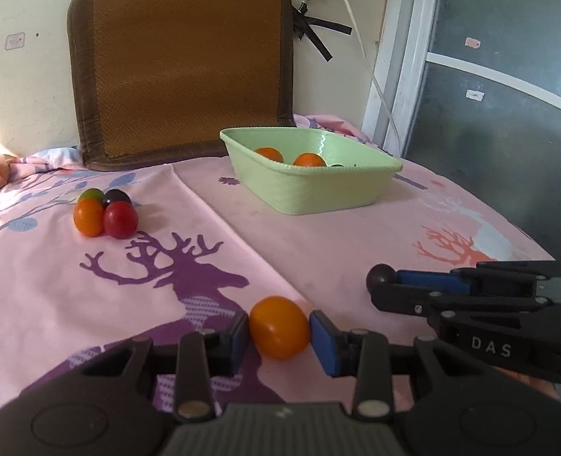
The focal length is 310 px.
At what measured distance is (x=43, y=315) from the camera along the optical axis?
140mm

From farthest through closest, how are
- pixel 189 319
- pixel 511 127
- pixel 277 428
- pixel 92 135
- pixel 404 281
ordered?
pixel 511 127
pixel 92 135
pixel 404 281
pixel 189 319
pixel 277 428

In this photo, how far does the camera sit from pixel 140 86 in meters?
0.402

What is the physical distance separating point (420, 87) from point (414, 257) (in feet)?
1.726

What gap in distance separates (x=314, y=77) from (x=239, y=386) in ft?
2.017

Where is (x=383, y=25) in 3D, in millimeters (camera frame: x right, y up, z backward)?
(250, 506, -602)

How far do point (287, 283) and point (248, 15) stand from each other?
467mm

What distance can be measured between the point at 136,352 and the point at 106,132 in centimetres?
44.3

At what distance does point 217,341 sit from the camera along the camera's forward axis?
104mm

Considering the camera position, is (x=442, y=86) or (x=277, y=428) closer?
(x=277, y=428)

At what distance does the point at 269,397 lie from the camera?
0.428ft

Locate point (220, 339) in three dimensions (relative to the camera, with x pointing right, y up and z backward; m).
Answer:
(-0.022, -0.041, -0.106)

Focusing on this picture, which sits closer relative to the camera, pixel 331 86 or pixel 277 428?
pixel 277 428

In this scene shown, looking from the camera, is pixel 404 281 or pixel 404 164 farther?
pixel 404 164

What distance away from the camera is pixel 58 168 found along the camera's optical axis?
36.3 centimetres

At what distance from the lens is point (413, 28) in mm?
562

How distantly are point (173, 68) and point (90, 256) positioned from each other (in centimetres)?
35.2

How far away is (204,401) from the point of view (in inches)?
2.39

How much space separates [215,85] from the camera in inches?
18.34

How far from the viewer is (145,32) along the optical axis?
0.360m

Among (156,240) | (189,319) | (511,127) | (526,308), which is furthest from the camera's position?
(511,127)

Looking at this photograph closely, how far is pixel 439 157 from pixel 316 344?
63.5cm

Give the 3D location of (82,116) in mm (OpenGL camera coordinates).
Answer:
(-304, 177, -375)
